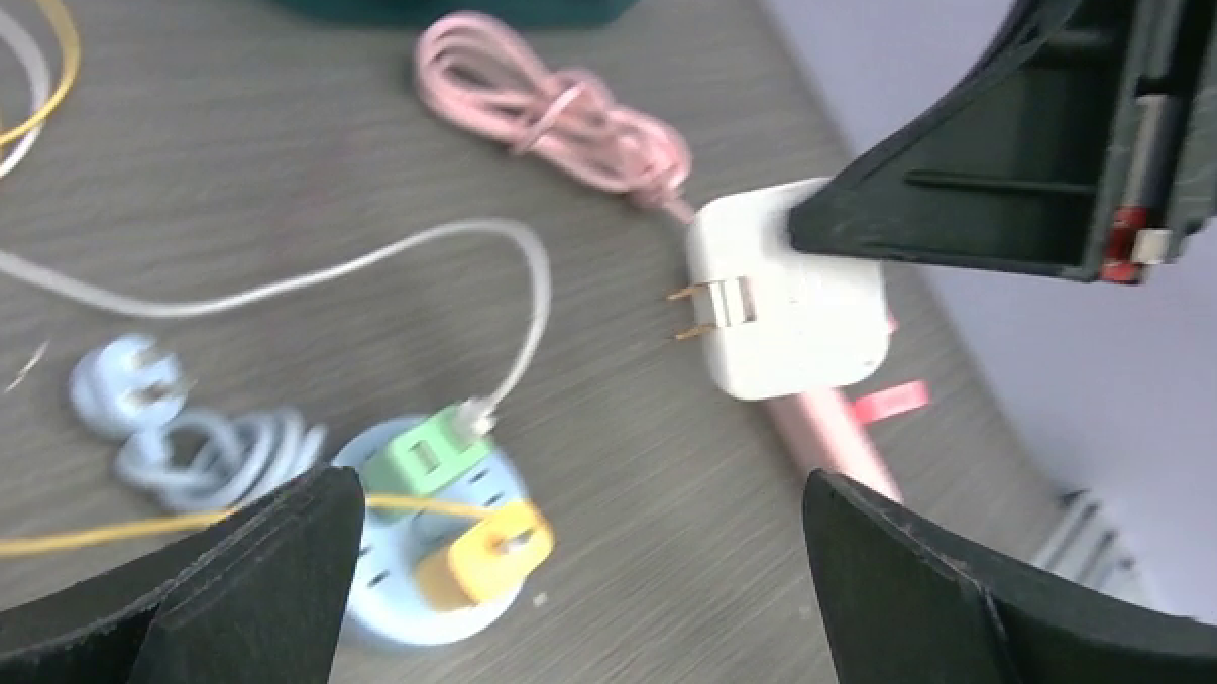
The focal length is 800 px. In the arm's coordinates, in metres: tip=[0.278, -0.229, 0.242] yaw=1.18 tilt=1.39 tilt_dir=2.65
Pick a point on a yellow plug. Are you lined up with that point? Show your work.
Yellow plug: pixel (491, 557)
Where the gripper would land, going straight down: (293, 658)
Error right in the picture ≈ 0.053 m
Error up in the picture ≈ 0.032 m
Picture right, in the arm's axes = (cos(yaw), sin(yaw)) = (cos(1.18), sin(1.18)) = (0.381, 0.925)
Picture up, in the arm's axes = (-sin(yaw), cos(yaw)) = (-0.925, 0.381)
Move = error right × picture right + error up × picture up = 0.053 × (0.381, 0.925) + 0.032 × (-0.925, 0.381) = (-0.009, 0.061) m
New position = tip + move = (0.278, -0.229) + (-0.009, 0.061) = (0.269, -0.168) m
Length of the move = √((-0.009)² + 0.061²) = 0.062 m
Lined up (within 0.02 m)? 0.062 ≥ 0.02, so no
